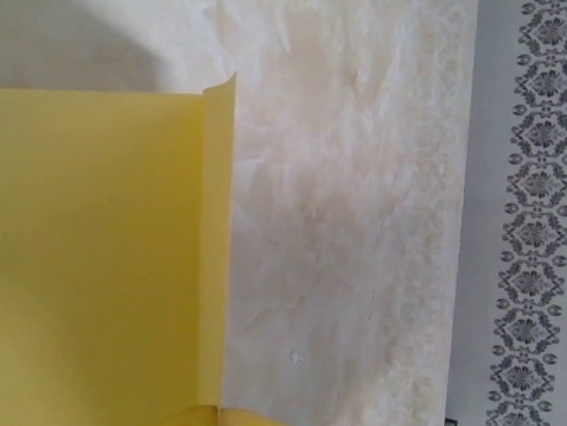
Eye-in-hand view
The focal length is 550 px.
i need the depth for the sheet at x=13, y=302
(in inches) Return JSON. Answer: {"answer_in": 4.7}
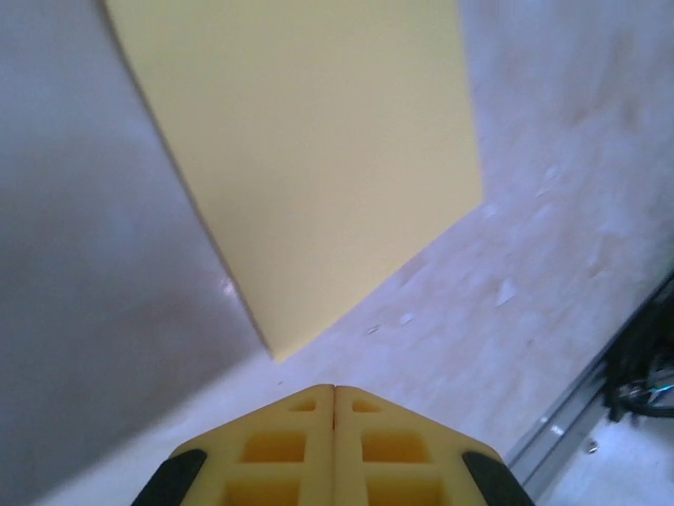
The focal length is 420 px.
i need the depth for the sheet at x=316, y=158
(in inches) Return JSON. Answer: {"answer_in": 4.2}
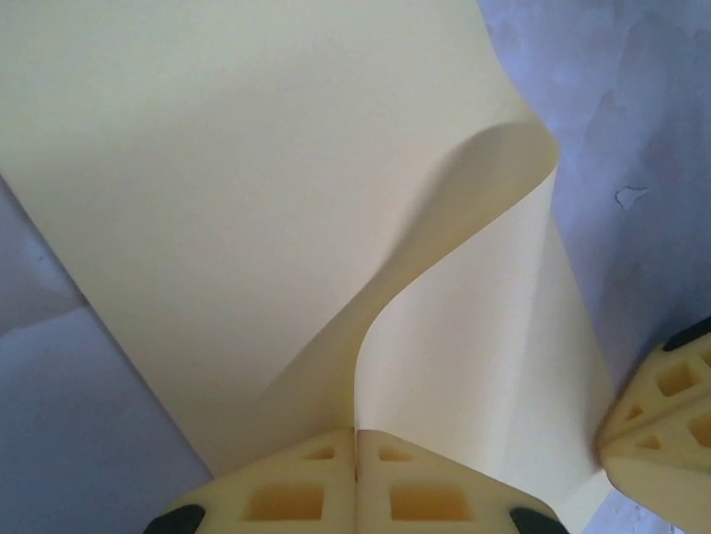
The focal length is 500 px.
i need the depth for the surface at x=422, y=229
(in inches) Return JSON. Answer: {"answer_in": 4.1}
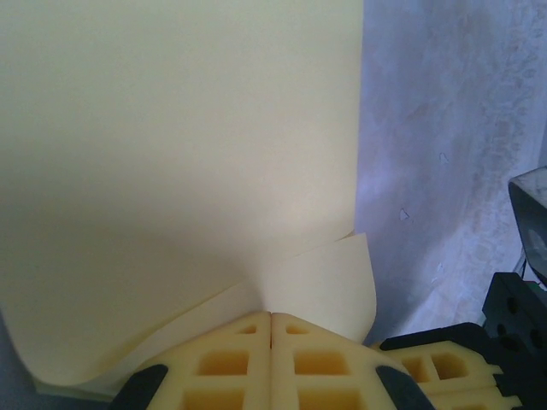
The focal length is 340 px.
i need the depth for the paper at x=171, y=172
(in inches) Return JSON. Answer: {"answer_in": 2.6}
